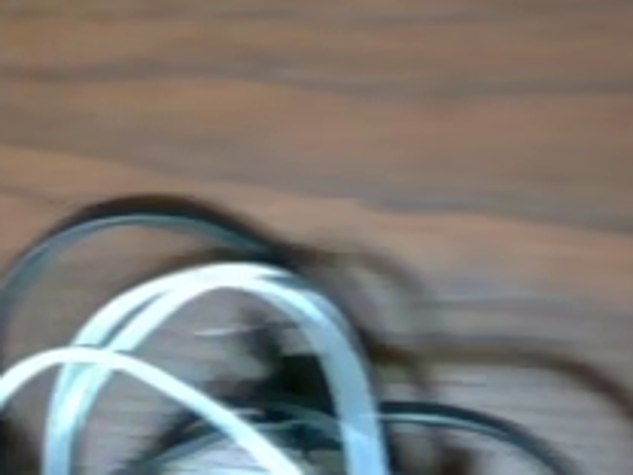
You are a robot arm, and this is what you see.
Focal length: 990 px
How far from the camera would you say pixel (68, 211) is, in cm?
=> about 25.7 cm
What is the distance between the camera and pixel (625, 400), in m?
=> about 0.230 m
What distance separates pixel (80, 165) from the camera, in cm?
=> about 25.5 cm
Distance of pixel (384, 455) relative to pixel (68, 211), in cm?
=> about 10.1 cm
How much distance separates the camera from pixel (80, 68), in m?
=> about 0.253 m
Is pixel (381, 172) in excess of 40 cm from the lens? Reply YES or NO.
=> NO
